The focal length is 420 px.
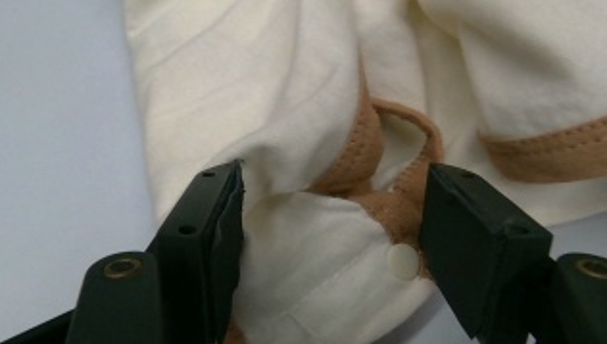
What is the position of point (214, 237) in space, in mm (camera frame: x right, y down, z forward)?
(-16, 12, 73)

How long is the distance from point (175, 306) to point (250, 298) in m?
0.024

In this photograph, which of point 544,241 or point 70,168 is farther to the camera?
point 70,168

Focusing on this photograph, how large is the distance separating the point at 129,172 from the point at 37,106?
49mm

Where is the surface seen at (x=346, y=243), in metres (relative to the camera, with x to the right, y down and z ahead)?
(0.010, 0.016, 0.095)

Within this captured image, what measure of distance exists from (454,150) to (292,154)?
44 millimetres

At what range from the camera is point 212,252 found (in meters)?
0.070

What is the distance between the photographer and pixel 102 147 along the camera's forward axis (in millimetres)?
136

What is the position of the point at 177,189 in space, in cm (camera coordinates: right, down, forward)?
(-3.2, 0.4, 10.5)

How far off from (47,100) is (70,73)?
0.51 inches

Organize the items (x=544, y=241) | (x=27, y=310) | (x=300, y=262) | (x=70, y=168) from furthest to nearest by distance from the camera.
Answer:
(x=70, y=168) → (x=27, y=310) → (x=300, y=262) → (x=544, y=241)

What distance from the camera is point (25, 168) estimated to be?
5.34 inches

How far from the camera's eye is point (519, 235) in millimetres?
67

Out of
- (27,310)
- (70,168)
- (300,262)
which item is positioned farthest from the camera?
(70,168)

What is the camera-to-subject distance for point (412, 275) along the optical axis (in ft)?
0.312

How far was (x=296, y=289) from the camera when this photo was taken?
0.092m

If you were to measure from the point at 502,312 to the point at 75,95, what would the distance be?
0.148 meters

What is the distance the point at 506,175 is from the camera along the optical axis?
0.105 meters

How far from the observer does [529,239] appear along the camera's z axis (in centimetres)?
6.6

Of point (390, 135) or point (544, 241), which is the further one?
point (390, 135)

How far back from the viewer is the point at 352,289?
0.092 meters
